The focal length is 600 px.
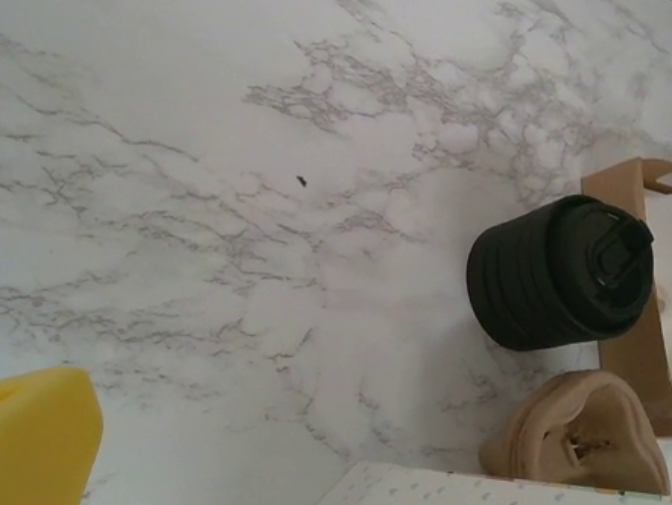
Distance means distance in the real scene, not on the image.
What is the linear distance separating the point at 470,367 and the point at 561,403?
6.9 cm

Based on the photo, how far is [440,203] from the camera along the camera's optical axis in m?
0.40

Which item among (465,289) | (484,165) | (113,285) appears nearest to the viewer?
(113,285)

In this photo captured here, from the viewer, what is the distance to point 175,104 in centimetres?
32.1

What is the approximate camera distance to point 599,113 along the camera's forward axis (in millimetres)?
512

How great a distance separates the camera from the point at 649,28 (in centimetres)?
59.5

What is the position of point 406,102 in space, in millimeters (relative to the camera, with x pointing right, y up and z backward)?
(49, 103, -401)

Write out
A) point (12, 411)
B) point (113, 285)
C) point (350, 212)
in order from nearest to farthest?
point (12, 411), point (113, 285), point (350, 212)

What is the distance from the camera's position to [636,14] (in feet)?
1.93

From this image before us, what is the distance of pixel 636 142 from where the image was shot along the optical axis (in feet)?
1.74

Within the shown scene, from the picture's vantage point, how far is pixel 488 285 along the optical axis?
0.37 meters

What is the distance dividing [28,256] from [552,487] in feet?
0.77

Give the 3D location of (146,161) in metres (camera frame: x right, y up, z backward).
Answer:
(-0.095, 0.046, -0.307)

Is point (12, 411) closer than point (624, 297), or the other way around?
point (12, 411)

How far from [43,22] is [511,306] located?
29.7cm

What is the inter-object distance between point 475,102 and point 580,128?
0.397 feet

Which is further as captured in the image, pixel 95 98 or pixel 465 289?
pixel 465 289

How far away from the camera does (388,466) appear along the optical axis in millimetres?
298

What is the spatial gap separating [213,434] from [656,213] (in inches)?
15.29

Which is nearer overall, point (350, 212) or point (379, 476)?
point (379, 476)

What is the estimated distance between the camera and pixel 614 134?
0.52 meters

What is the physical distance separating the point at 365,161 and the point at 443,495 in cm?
20.3

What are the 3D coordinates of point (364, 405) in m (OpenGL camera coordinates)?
(0.016, -0.085, -0.335)
